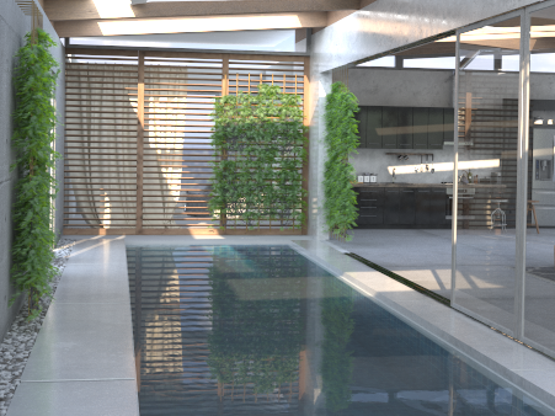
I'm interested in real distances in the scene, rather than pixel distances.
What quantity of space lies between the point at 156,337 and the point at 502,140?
3.38 meters

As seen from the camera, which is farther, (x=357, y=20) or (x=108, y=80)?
(x=108, y=80)

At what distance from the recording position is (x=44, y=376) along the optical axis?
24.4 feet

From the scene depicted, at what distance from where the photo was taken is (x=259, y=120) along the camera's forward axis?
18344 mm

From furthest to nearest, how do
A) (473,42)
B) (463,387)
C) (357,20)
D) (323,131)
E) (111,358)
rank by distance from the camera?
(323,131)
(357,20)
(473,42)
(111,358)
(463,387)

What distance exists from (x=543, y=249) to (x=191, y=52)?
11045 mm

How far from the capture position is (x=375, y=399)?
23.4ft

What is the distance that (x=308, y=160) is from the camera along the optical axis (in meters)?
18.8

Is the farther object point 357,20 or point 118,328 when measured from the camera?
point 357,20

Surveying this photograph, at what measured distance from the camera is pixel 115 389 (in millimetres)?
7041

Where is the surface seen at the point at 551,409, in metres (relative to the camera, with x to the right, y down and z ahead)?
(1.74, 1.28, 6.87)

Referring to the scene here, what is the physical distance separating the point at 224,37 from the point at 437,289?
7932 mm

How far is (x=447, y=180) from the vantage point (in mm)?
20925

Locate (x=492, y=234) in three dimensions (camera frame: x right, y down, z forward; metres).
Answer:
(1.89, 0.23, 9.51)

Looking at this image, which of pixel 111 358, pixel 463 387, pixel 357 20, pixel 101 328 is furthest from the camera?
pixel 357 20

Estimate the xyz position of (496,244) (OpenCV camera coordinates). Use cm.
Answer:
(191, 32, 941)

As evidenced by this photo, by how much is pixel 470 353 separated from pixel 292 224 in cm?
1025

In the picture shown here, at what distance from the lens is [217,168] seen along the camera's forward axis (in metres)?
18.4

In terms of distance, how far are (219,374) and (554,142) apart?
303 centimetres

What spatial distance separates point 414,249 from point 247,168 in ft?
11.5

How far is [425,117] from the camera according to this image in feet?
67.0

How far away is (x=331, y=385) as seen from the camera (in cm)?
751

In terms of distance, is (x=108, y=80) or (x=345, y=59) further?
(x=108, y=80)
